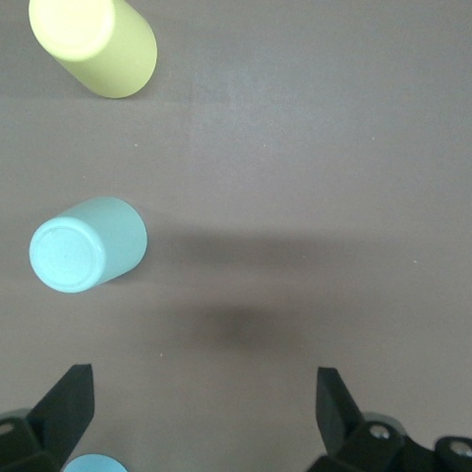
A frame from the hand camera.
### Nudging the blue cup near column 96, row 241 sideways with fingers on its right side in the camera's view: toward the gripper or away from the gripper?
away from the gripper

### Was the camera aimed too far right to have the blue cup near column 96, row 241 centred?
yes

